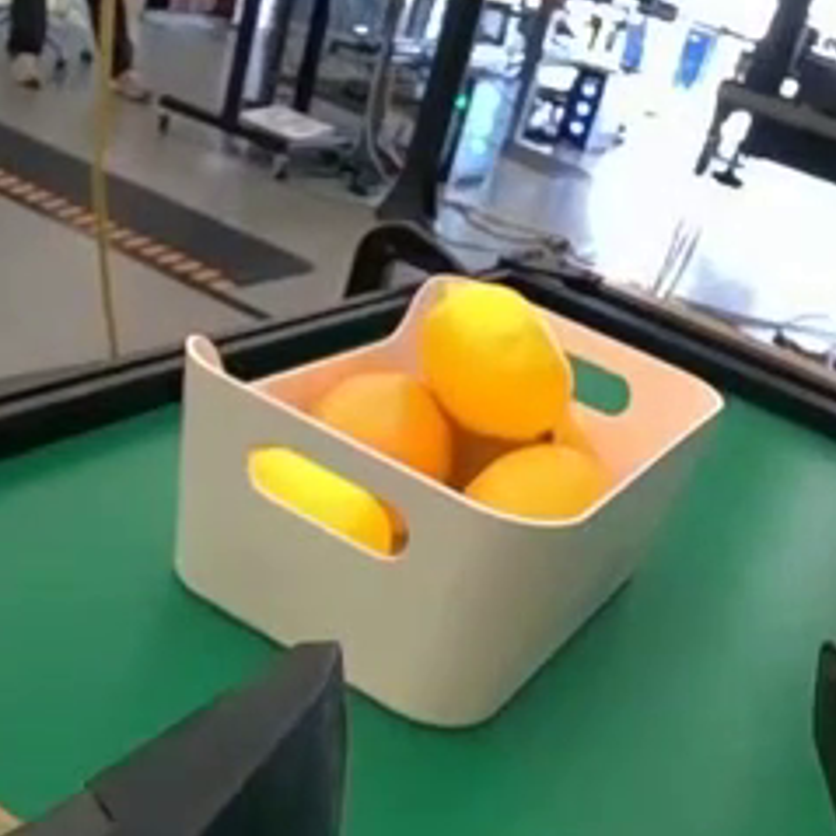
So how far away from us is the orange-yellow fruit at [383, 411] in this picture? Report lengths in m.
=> around 0.411m
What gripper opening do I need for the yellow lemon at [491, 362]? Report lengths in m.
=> around 0.064m
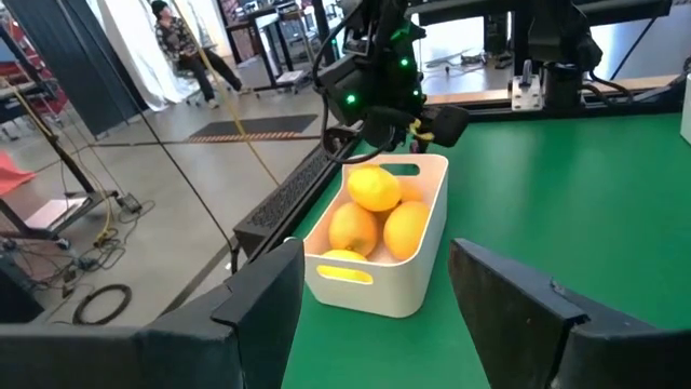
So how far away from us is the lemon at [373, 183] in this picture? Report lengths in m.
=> around 0.395m
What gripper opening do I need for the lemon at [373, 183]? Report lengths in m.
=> around 0.065m
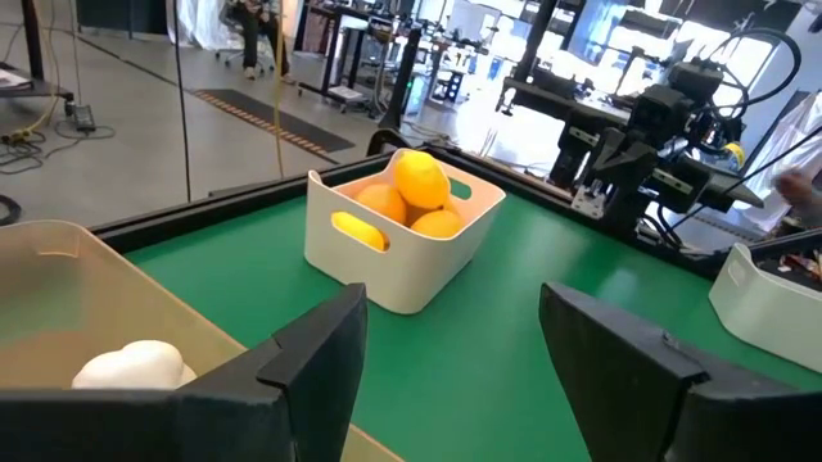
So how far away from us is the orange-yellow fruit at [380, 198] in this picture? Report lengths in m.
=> around 0.411m
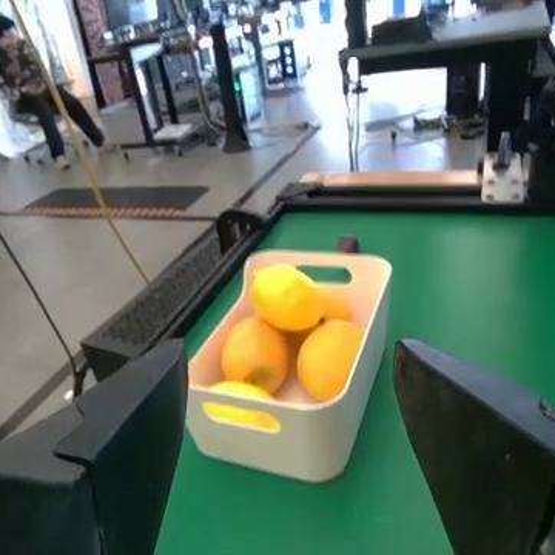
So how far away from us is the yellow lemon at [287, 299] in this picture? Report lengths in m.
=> around 0.406m
